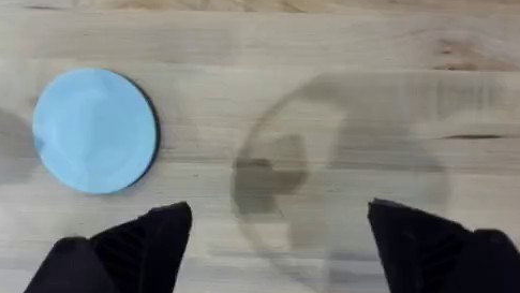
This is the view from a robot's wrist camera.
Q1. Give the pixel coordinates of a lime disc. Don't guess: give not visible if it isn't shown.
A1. not visible

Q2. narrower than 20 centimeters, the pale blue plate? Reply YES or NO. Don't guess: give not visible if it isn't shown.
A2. YES

